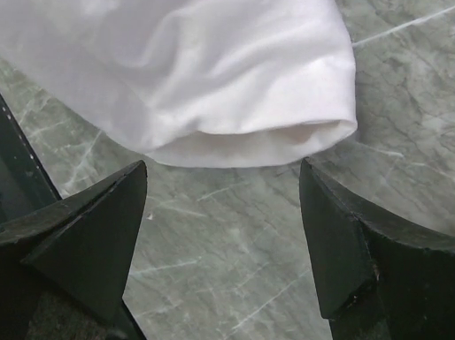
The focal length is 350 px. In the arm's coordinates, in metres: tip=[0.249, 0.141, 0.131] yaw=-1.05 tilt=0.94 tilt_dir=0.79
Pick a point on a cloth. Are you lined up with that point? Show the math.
Cloth: pixel (192, 34)
Going straight down, the gripper lands at: (266, 160)
Gap right in the image: about -0.021 m
Gap up in the image: about 0.065 m
Image right, in the arm's axes = (cos(yaw), sin(yaw)) = (cos(-1.05), sin(-1.05)) = (0.498, -0.867)
Image up, in the arm's axes = (-sin(yaw), cos(yaw)) = (0.867, 0.498)
Move = gap right * image right + gap up * image up = -0.021 * (0.498, -0.867) + 0.065 * (0.867, 0.498) = (0.046, 0.051) m
Goal = tip + move = (0.249, 0.141) + (0.046, 0.051) = (0.295, 0.192) m
Distance to move = sqrt(0.046^2 + 0.051^2) = 0.069 m
Lined up (within 0.02 m)? 0.069 >= 0.02, so no
